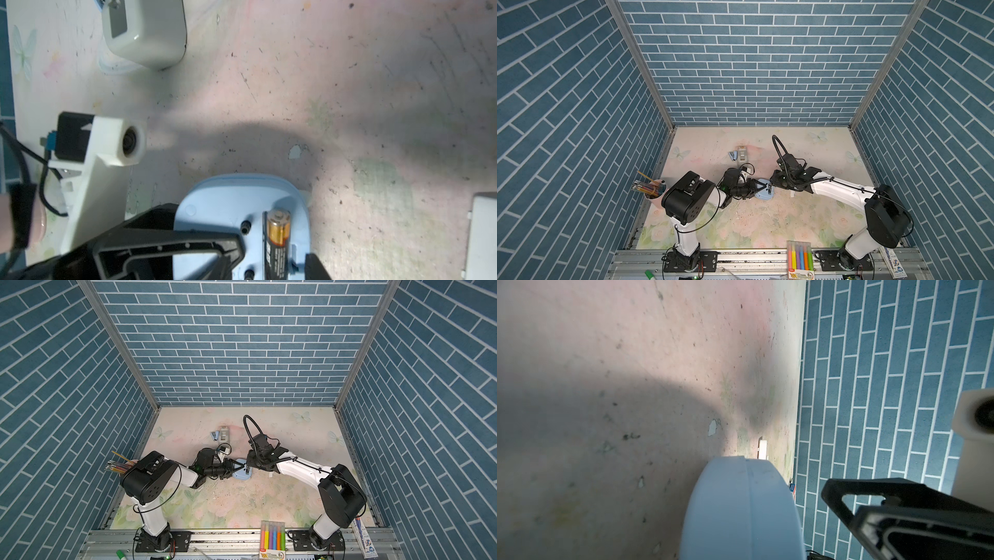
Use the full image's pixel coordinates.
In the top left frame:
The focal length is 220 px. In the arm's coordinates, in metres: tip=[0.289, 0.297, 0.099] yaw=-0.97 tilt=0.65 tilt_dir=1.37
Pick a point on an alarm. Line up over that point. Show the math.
Alarm: at (227, 197)
Spot straight below the gripper: (291, 233)
Error right in the picture ≈ -0.037 m
Error up in the picture ≈ 0.017 m
Picture right, in the arm's axes = (cos(yaw), sin(yaw)) = (cos(-0.97), sin(-0.97)) = (0.565, -0.825)
Picture up, in the arm's axes = (-sin(yaw), cos(yaw)) = (0.825, 0.565)
Move = error right · picture right + error up · picture up = -0.037 · (0.565, -0.825) + 0.017 · (0.825, 0.565) = (-0.007, 0.040) m
New position = tip + move = (0.289, 0.297) + (-0.007, 0.040) = (0.282, 0.337) m
Distance to move = √((-0.007)² + 0.040²) = 0.041 m
Lined up before moving (within 0.02 m)? 0.041 ≥ 0.02, so no
